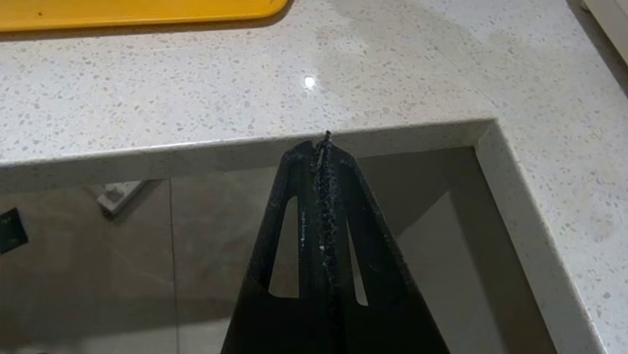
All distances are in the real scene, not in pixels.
The direct distance between the point at (306, 94) and the point at (213, 31) works out to 9 cm.
The depth of the point at (306, 94) is 33 cm.
The distance between the camera and the point at (397, 81) comes out to 35 cm.
